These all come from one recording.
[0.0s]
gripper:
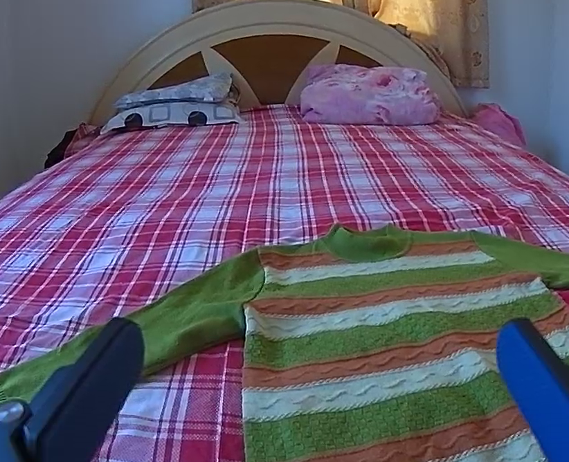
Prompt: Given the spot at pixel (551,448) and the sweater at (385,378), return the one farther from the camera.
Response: I'd go with the sweater at (385,378).

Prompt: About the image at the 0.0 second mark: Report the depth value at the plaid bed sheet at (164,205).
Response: Its depth is about 34.5 inches.

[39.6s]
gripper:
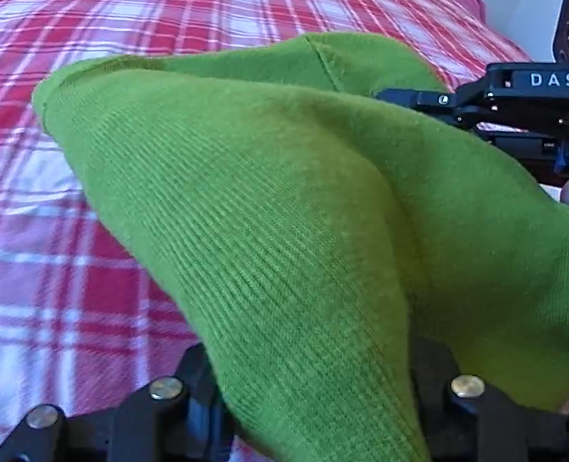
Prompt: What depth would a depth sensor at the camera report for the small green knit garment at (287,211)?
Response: I'd estimate 3.5 inches.

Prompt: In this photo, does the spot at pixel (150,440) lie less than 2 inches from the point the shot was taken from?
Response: No.

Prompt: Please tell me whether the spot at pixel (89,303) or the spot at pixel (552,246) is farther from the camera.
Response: The spot at pixel (89,303) is deeper.

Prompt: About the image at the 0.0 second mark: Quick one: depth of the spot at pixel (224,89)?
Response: 68.1 inches or so.

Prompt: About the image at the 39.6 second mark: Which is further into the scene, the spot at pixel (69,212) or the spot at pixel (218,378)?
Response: The spot at pixel (69,212).

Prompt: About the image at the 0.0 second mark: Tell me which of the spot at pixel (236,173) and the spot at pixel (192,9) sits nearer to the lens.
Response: That would be the spot at pixel (236,173).

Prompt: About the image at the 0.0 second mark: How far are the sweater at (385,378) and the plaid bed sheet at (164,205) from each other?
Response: approx 24.8 inches

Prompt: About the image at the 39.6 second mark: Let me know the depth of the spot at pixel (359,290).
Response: It's about 3.3 inches away.

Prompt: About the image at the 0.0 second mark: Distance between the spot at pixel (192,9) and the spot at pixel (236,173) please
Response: Straight line: 49.5 inches.

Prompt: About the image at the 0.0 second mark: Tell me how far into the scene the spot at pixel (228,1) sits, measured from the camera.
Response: Close to 70.0 inches.

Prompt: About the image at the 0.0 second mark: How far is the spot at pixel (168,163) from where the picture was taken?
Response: 46.9 inches from the camera.

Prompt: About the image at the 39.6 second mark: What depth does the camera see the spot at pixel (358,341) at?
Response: 3.1 inches from the camera.

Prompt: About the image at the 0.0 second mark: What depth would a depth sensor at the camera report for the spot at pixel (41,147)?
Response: The spot at pixel (41,147) sits about 81.6 inches away.

